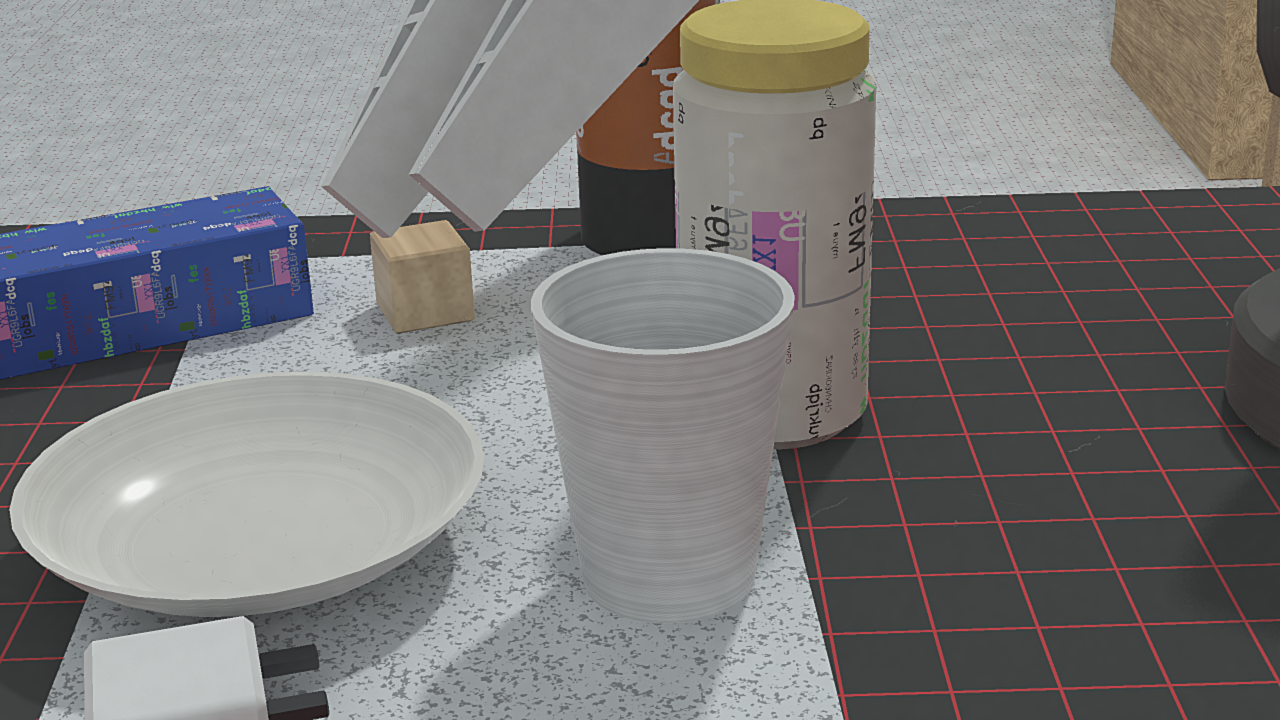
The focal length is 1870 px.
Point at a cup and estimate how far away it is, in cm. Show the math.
Position in the image: (665, 421)
Edge pixels: (618, 615), (670, 248)
Size in pixels = √((670 - 618)² + (615 - 248)²) = 371 px
Physical size ≈ 10.6 cm
Depth = focal length · physical size / size in pixels = 1870 · 10.6 / 371 = 53.4 cm
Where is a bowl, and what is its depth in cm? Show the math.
Position in the image: (247, 492)
Edge pixels: (12, 524), (482, 465)
Size in pixels = √((482 - 12)² + (524 - 465)²) = 474 px
Physical size ≈ 13.6 cm
Depth = focal length · physical size / size in pixels = 1870 · 13.6 / 474 = 53.7 cm
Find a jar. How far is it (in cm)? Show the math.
Position in the image: (786, 182)
Edge pixels: (676, 224), (872, 224)
Size in pixels = 872 - 676 = 196 px
Physical size ≈ 6.2 cm
Depth = focal length · physical size / size in pixels = 1870 · 6.2 / 196 = 59.2 cm
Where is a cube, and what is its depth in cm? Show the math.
Position in the image: (423, 277)
Edge pixels: (415, 225), (431, 327)
Size in pixels = √((431 - 415)² + (327 - 225)²) = 103 px
Physical size ≈ 4.0 cm
Depth = focal length · physical size / size in pixels = 1870 · 4.0 / 103 = 72.6 cm
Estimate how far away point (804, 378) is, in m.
0.602
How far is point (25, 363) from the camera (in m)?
0.684
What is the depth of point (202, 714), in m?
0.458
